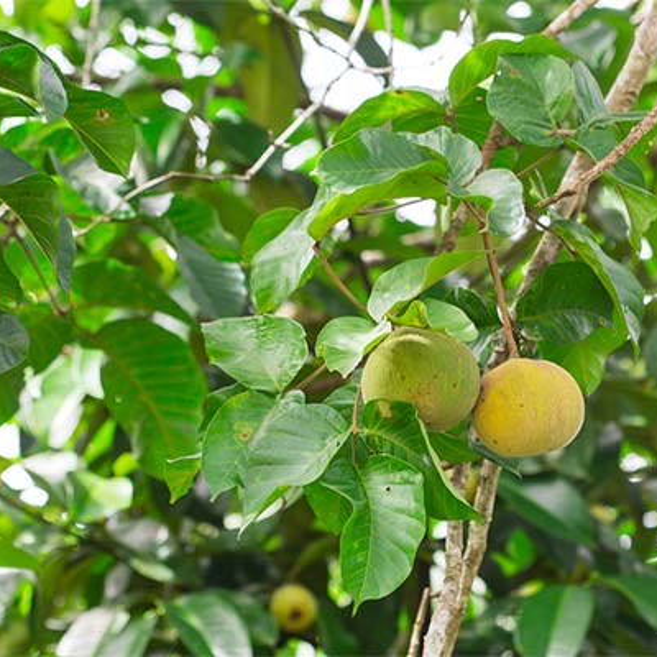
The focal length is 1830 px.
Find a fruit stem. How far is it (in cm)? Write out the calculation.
Position in the image: (496, 283)
Edge pixels: (472, 204), (516, 357)
Size in pixels = √((516 − 472)² + (357 − 204)²) = 159 px
True size ≈ 10.0 cm
Depth = focal length × true size ÷ size in pixels = 1830 × 10.0 ÷ 159 = 115.1 cm
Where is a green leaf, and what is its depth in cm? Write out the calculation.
Position in the image: (155, 398)
Edge pixels: (128, 319), (184, 491)
Size in pixels = √((184 − 128)² + (491 − 319)²) = 181 px
True size ≈ 14.3 cm
Depth = focal length × true size ÷ size in pixels = 1830 × 14.3 ÷ 181 = 144.6 cm
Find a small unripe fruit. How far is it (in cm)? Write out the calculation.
Position in the image: (424, 375)
Edge pixels: (370, 355), (478, 393)
Size in pixels = √((478 − 370)² + (393 − 355)²) = 114 px
True size ≈ 6.7 cm
Depth = focal length × true size ÷ size in pixels = 1830 × 6.7 ÷ 114 = 107.6 cm
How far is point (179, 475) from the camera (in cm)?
114.4
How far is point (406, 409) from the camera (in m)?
1.061
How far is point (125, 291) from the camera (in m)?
1.495
